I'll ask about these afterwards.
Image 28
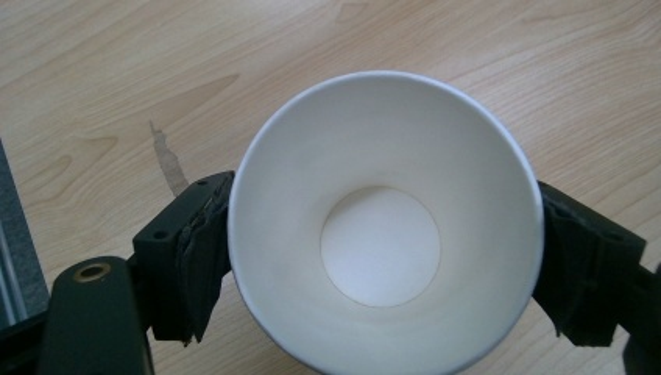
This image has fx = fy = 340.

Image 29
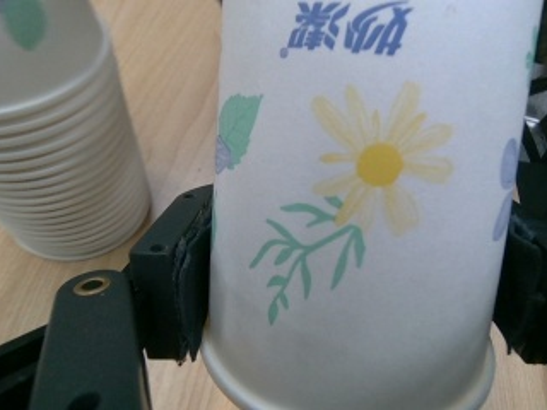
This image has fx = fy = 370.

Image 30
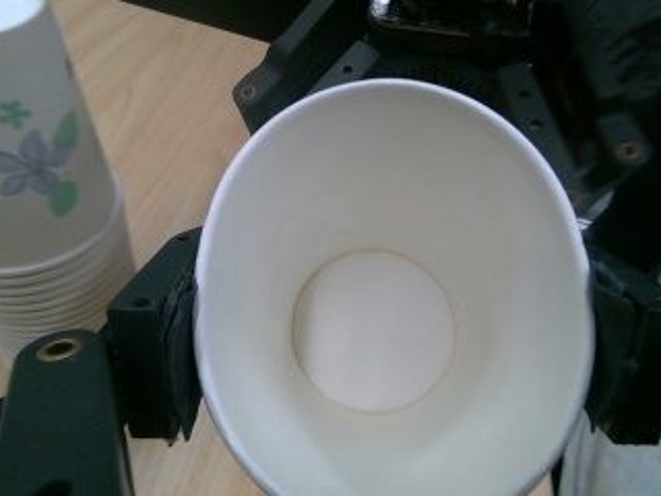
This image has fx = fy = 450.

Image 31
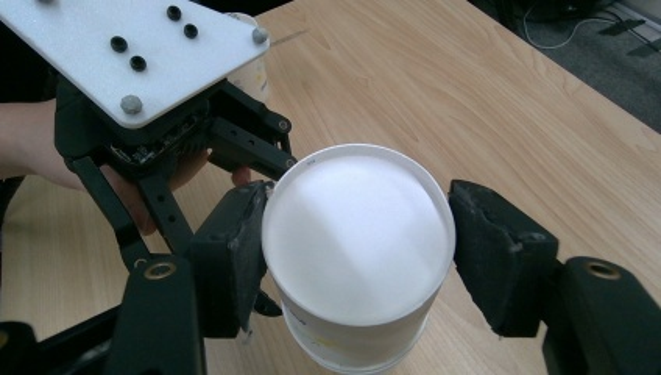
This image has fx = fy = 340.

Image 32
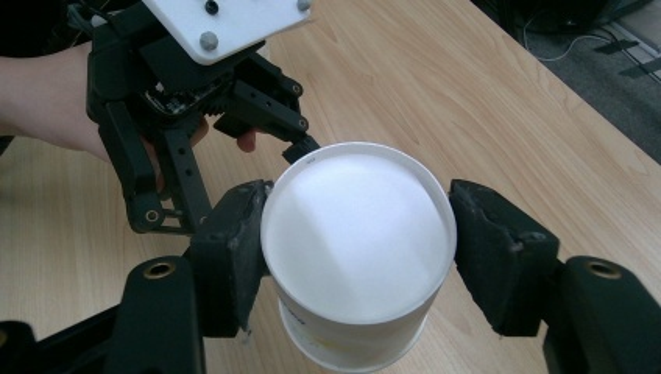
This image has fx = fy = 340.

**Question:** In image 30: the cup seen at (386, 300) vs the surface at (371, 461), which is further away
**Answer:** The cup seen at (386, 300) lies farther out.

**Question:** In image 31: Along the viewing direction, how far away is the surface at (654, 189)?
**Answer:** Depth: 28.4 centimetres.

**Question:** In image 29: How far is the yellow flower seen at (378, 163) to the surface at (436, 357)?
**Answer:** I get 3.8 centimetres.

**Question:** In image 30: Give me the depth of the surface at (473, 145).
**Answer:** Its depth is about 8.9 centimetres.

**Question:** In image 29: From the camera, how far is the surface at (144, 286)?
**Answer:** 7.3 centimetres or so.

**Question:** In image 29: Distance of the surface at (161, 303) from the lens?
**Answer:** Its depth is about 7.4 centimetres.

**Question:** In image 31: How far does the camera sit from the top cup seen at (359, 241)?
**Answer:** Maybe 8.9 centimetres.

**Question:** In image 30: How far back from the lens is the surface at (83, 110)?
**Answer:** 15.2 centimetres from the camera.

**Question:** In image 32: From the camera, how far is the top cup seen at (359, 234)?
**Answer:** Approximately 8.9 centimetres.

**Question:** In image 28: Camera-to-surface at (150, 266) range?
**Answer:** Roughly 6.7 centimetres.

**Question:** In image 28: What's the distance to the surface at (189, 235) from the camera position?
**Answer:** It's about 7.1 centimetres away.

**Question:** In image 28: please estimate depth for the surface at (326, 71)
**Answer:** The camera is 18.1 centimetres from the surface at (326, 71).

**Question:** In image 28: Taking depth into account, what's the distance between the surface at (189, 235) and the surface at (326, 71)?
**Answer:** Looks like 13.5 centimetres.

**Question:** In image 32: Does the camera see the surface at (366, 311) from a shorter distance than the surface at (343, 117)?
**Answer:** yes

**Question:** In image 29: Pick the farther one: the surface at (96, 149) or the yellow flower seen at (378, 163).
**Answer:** the surface at (96, 149)

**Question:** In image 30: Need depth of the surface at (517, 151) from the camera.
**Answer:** Estimated at 8.4 centimetres.

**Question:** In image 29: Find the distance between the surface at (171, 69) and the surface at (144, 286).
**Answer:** Estimated: 24.8 centimetres.

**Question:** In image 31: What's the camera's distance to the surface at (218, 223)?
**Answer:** Roughly 7.4 centimetres from the viewpoint.

